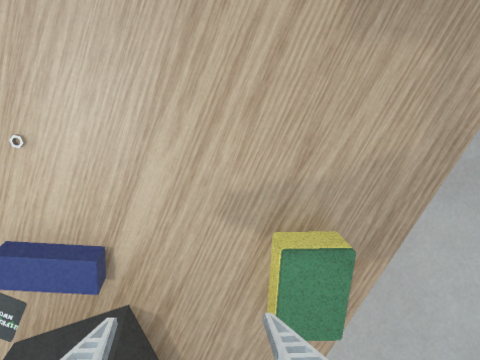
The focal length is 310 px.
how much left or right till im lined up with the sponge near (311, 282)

The off-center distance of the sponge near (311, 282) from the gripper centerline is 3.9 inches right.

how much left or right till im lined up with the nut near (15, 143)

The off-center distance of the nut near (15, 143) from the gripper centerline is 5.5 inches left.

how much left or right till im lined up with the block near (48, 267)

The off-center distance of the block near (48, 267) from the gripper centerline is 4.6 inches left.

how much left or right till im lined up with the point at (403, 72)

The off-center distance of the point at (403, 72) from the gripper centerline is 6.5 inches right.

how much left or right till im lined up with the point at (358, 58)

The off-center distance of the point at (358, 58) from the gripper centerline is 5.1 inches right.

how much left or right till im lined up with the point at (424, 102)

The off-center distance of the point at (424, 102) from the gripper centerline is 7.3 inches right.

